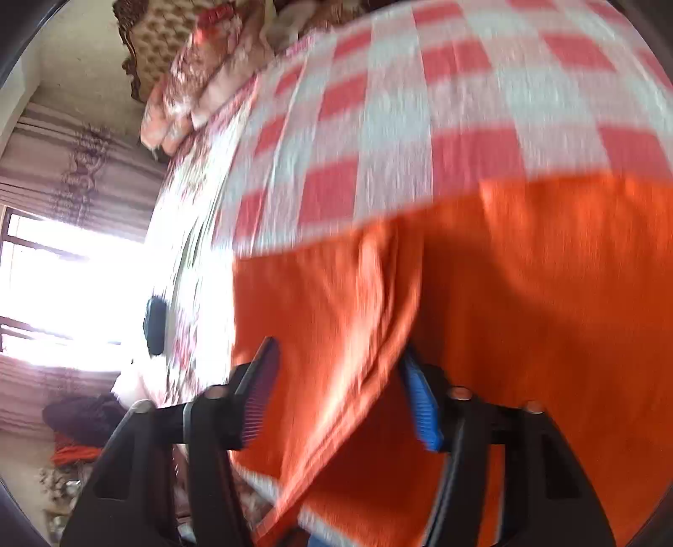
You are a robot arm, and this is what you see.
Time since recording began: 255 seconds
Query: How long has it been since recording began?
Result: 255 seconds
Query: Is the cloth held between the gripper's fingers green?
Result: No, it's orange.
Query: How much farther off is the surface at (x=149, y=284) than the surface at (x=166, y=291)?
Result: 0.299 metres
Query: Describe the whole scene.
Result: A two-fingered black gripper is closing around a fold of bright cloth on a bed with patterned bedding. A bright window with curtains is on the left, and a tufted headboard with a carved frame is at the top. The view is tilted and curved by the lens.
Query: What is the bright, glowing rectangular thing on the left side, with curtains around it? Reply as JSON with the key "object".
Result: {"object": "window"}
